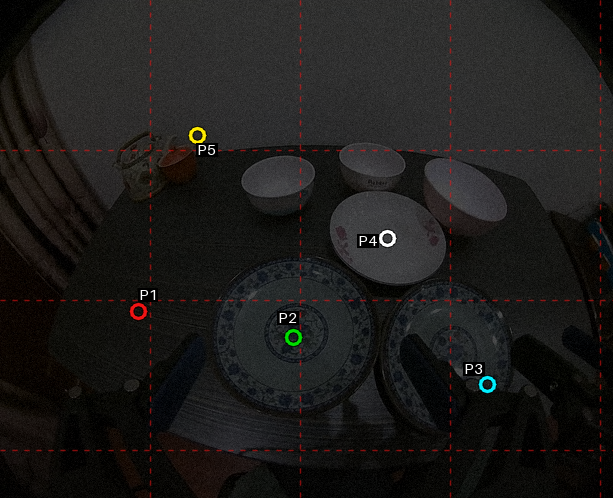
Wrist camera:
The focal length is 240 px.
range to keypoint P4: 33.0 cm
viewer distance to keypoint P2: 25.6 cm
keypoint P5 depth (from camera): 50.9 cm
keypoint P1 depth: 29.6 cm
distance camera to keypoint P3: 19.4 cm
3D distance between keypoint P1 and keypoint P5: 45.8 cm
